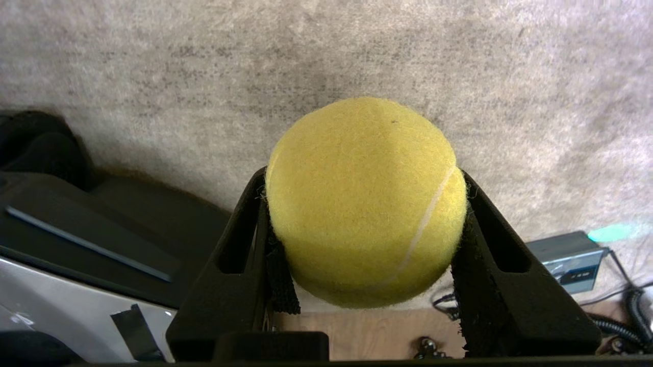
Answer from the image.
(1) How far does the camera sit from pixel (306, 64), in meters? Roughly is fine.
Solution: 0.38 m
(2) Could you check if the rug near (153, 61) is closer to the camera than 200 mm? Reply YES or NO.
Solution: NO
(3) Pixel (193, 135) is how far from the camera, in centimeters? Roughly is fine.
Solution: 42 cm
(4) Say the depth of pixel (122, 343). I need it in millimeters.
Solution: 261 mm
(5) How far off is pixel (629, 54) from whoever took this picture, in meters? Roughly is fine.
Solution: 0.40 m
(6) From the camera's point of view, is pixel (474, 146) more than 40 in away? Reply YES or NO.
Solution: NO
